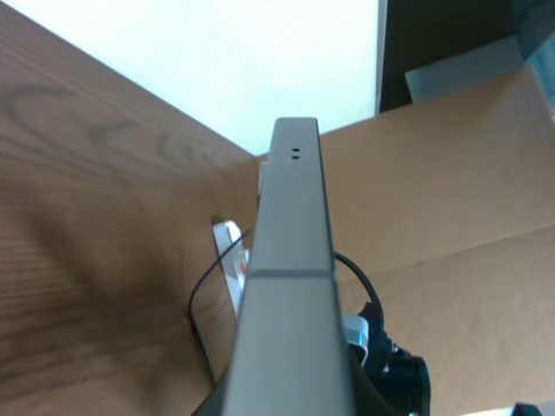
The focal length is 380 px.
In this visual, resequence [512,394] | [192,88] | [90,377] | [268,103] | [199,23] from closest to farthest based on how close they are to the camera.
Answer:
[90,377] → [199,23] → [192,88] → [268,103] → [512,394]

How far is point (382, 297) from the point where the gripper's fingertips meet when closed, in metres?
0.940

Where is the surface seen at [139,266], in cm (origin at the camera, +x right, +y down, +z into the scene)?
(-15.4, 6.5, 43.3)

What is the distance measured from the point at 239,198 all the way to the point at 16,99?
1.796ft

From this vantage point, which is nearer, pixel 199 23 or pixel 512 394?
pixel 199 23

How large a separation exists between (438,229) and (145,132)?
741 mm

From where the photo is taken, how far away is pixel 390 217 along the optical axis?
97.5 centimetres

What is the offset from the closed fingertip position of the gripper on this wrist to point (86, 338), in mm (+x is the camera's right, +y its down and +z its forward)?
(-170, 78, 238)

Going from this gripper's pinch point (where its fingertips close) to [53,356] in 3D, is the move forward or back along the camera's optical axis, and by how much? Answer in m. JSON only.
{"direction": "forward", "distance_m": 0.203}

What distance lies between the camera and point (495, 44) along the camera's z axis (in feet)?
3.016

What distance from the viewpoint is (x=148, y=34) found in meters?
0.455

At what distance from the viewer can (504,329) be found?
890mm

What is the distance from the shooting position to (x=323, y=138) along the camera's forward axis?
1.030m

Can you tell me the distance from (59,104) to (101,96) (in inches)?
3.03

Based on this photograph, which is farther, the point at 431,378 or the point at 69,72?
the point at 431,378

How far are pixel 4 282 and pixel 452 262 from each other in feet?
3.014

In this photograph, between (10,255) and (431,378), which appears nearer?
(10,255)

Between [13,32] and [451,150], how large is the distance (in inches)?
35.48

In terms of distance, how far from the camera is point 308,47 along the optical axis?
1.779 feet

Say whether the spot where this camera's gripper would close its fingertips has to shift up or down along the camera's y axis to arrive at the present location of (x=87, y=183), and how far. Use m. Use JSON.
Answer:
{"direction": "up", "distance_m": 0.059}

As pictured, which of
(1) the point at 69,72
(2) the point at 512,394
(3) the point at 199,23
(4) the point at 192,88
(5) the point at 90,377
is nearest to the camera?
(5) the point at 90,377

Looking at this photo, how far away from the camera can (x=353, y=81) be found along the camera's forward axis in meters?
0.688

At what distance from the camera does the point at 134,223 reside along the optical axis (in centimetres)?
45.0

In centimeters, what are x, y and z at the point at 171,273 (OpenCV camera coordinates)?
(-13.5, 8.4, 49.5)

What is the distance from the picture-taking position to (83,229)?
36.9 cm

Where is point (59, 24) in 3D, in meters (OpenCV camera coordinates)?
(-0.225, -0.190, 0.405)

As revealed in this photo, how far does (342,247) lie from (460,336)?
0.372m
